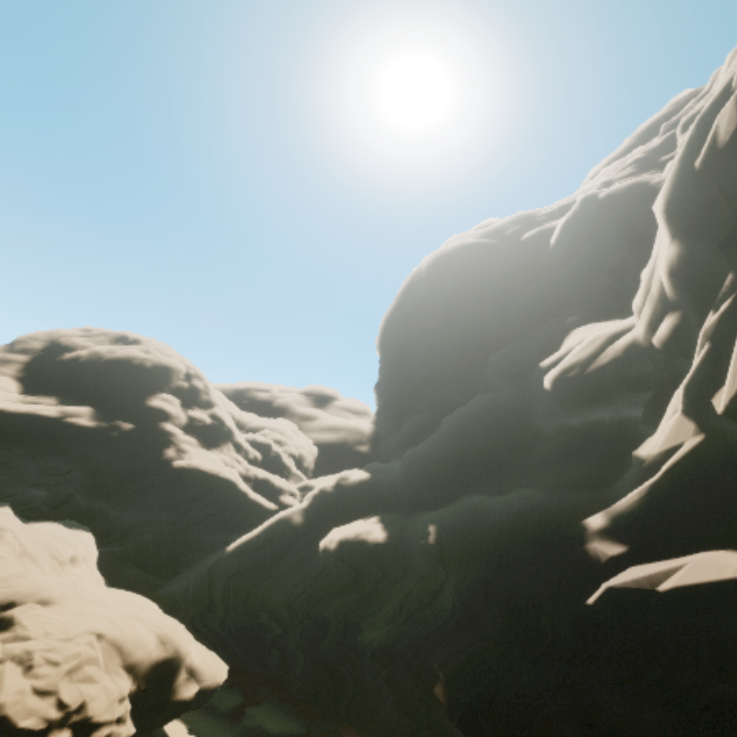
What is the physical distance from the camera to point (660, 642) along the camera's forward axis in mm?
17558

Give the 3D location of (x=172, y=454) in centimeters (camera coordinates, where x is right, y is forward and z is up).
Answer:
(-1584, 4075, -704)

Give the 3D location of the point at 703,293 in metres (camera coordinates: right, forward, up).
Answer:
(13.04, 21.87, 2.80)

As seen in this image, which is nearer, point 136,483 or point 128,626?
point 128,626

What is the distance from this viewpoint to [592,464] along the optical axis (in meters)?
28.8

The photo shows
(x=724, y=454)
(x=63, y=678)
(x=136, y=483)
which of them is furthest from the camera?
(x=136, y=483)

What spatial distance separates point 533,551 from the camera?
80.1 feet

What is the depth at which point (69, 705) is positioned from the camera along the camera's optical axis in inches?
643

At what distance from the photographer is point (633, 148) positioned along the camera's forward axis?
8464 cm

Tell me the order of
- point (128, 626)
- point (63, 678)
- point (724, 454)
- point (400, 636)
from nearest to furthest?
1. point (63, 678)
2. point (724, 454)
3. point (128, 626)
4. point (400, 636)

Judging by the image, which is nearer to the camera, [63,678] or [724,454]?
[63,678]

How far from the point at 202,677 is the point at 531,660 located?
15.2 metres

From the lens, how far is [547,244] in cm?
5916

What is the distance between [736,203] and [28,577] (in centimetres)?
3051

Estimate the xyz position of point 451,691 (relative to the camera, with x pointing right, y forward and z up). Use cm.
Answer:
(336, 2099, -1339)

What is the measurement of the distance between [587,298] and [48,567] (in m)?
42.3

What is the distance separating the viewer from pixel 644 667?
1832cm

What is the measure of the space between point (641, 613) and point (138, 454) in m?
34.0

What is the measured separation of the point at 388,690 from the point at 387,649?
10.7 feet

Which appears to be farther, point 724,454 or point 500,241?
point 500,241

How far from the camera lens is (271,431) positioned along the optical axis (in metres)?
65.0

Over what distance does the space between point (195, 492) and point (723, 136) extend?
3996 centimetres

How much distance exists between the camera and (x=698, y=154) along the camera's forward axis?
68.5ft
